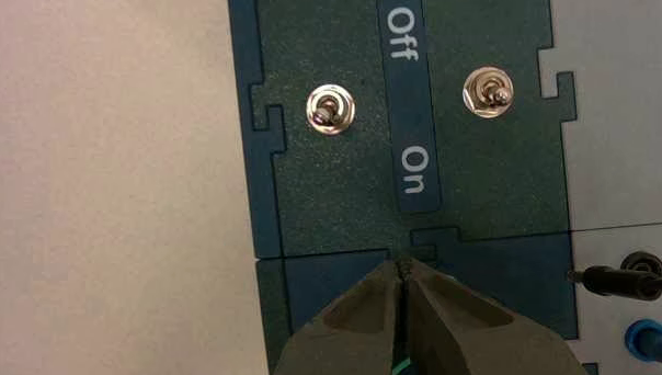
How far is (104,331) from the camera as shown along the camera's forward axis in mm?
273

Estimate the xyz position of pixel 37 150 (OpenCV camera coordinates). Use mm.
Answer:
(-163, -21, 276)

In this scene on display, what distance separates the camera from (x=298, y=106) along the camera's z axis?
0.164 m

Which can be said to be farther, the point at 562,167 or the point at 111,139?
the point at 111,139

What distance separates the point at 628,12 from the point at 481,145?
2.54 inches

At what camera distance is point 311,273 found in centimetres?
16.5

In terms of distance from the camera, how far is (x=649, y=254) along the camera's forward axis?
0.144 meters

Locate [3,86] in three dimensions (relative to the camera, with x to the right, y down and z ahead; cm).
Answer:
(-18.3, -5.7, 27.8)

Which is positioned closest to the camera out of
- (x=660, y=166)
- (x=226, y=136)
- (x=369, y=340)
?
(x=369, y=340)

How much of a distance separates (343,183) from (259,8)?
2.67 inches

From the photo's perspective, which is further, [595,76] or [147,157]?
[147,157]

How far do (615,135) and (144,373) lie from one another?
0.264 metres

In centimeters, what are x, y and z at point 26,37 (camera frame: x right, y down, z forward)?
(-16.8, -8.3, 27.4)

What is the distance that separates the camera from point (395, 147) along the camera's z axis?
6.24 inches

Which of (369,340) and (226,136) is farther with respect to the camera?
(226,136)

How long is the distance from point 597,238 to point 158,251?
0.719 ft

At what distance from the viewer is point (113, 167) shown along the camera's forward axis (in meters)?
0.269

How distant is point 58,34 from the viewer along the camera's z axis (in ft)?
0.890

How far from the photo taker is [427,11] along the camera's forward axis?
155 millimetres

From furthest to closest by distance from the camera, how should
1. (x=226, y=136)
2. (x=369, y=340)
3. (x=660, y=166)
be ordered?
1. (x=226, y=136)
2. (x=660, y=166)
3. (x=369, y=340)

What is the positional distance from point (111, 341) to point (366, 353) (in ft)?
0.788

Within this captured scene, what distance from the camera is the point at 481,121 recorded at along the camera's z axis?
0.502 ft

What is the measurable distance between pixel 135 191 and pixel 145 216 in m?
0.015
